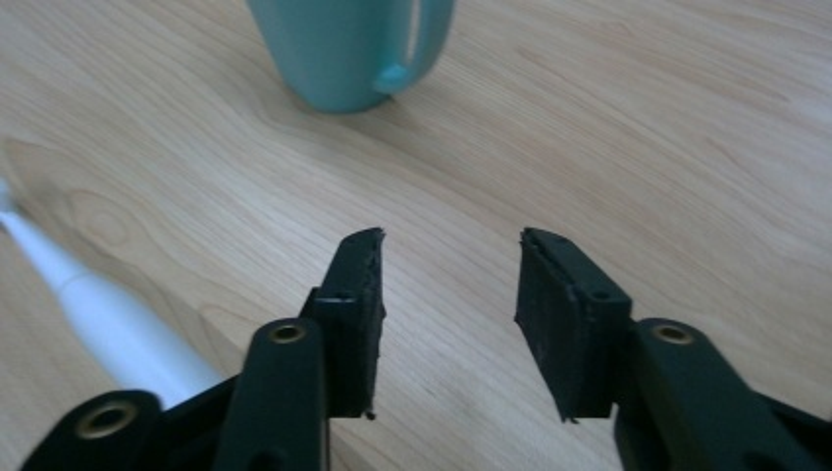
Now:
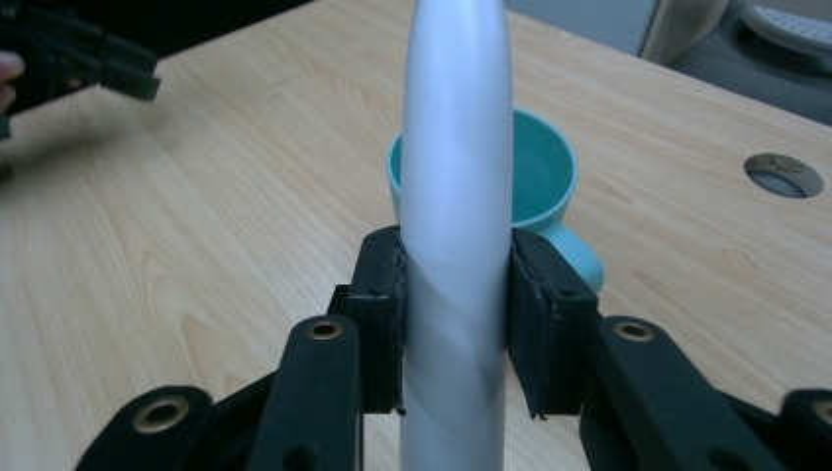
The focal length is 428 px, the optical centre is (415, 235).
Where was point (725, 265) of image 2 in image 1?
[603, 36]
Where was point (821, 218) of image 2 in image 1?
out of view
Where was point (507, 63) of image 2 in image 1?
out of view
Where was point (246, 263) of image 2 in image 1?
[80, 80]
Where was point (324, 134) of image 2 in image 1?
out of view
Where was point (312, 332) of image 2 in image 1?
on the gripper
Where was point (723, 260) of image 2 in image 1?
[602, 31]
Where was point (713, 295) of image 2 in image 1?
[591, 62]
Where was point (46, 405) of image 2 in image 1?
out of view
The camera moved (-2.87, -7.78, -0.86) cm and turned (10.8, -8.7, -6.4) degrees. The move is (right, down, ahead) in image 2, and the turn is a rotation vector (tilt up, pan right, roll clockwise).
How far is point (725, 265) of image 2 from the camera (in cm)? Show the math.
Match in image 1: (603, 36)
Lens distortion: small
Corrected for the turn = (603, 36) rotated by (-10.8, 8.7, 6.4) degrees = (689, 141)
Shift in y = 141 − 265 = -124 px
Pixels from centre = 141 − 235 = -94 px
Depth = (focal length × move down − pixels from centre × move ahead) / shift = (428 × (-7.78) − (-94) × (-0.86)) / (-124) = (-3329.84 − 80.84) / (-124) = -3410.68 / (-124) = 27.5 cm
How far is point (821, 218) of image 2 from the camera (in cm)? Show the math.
Match in image 1: out of view, so can't triangulate
Depth ≈ 28.8 cm
